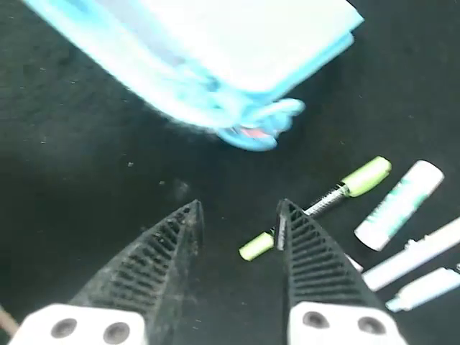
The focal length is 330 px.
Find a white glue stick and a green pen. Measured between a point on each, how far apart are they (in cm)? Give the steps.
White glue stick: pixel (422, 179), depth ≈ 28.2 cm
Green pen: pixel (371, 174), depth ≈ 27.6 cm
Gap across the image ≈ 4.7 cm
Depth gap = 28.2 − 27.6 = 0.6 cm
Straight-line distance = √(gap across the image² + depth gap²) = √(4.7² + 0.6²) = 4.7 cm
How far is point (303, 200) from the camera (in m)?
0.270
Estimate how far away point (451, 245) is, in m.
0.284
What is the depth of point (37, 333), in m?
0.070
